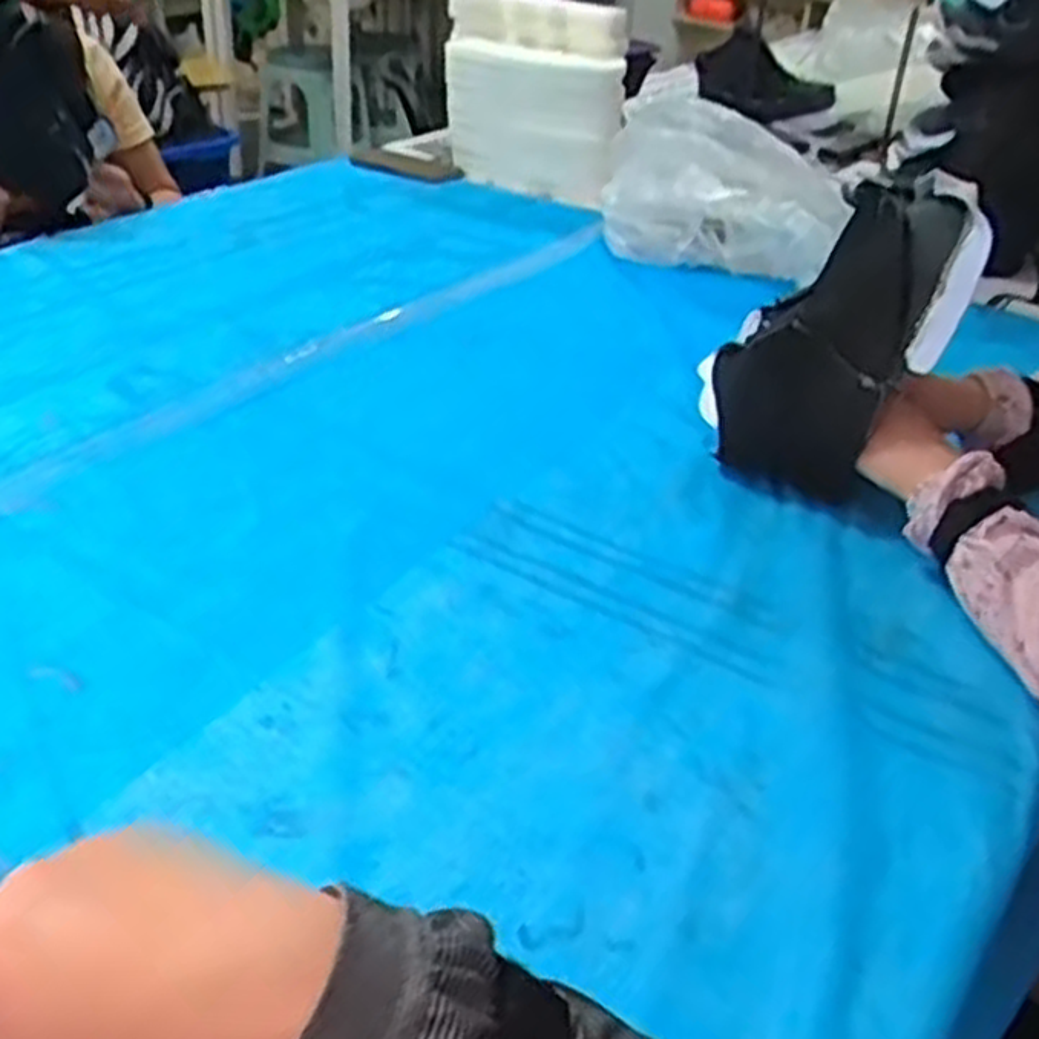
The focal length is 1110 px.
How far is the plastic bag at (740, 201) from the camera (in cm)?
133.7
